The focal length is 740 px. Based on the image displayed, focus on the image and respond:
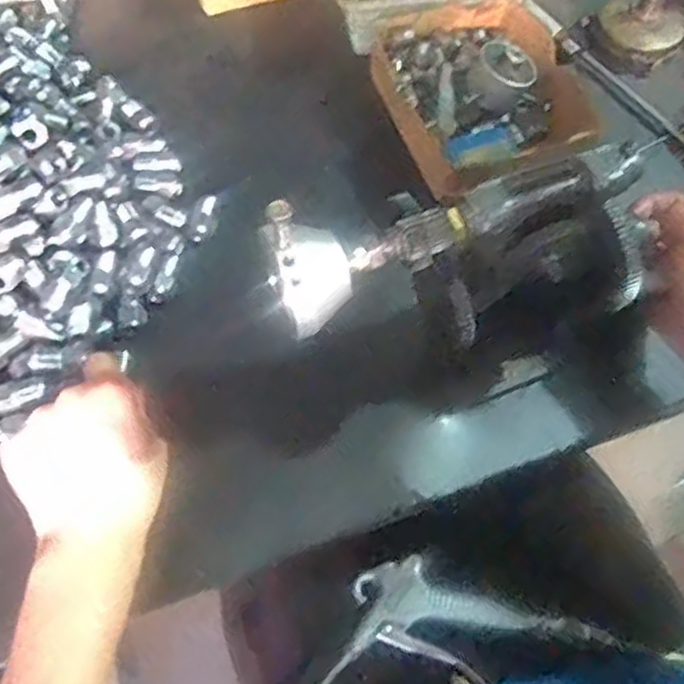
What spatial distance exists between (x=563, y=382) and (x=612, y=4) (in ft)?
1.167

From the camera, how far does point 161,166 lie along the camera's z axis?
0.549 metres

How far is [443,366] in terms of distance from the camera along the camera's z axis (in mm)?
502

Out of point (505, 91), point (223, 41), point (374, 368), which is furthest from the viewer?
point (223, 41)

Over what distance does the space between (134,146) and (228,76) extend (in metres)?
0.121

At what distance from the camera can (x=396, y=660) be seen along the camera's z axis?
0.543 meters

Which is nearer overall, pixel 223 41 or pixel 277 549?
pixel 277 549

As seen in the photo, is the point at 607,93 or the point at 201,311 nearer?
the point at 201,311

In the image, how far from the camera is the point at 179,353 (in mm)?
499

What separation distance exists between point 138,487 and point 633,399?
1.140 ft

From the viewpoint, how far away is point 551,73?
580 millimetres

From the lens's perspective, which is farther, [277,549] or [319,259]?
[277,549]

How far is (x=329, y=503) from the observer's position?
47.1 cm

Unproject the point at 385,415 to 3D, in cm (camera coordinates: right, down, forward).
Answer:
(2.9, 4.8, 49.1)

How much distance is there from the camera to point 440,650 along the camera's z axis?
0.543 meters

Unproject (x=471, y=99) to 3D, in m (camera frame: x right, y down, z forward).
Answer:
(0.100, -0.187, 0.555)

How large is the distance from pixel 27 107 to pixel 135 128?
0.081 meters

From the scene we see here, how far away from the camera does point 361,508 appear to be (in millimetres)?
469

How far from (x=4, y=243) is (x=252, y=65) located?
0.933ft

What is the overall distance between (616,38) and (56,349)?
0.523 metres

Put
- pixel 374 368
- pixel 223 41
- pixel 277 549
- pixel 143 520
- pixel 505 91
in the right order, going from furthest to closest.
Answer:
pixel 223 41, pixel 505 91, pixel 374 368, pixel 277 549, pixel 143 520

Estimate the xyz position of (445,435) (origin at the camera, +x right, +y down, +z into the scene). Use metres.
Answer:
(0.068, 0.061, 0.489)

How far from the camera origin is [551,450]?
0.493m
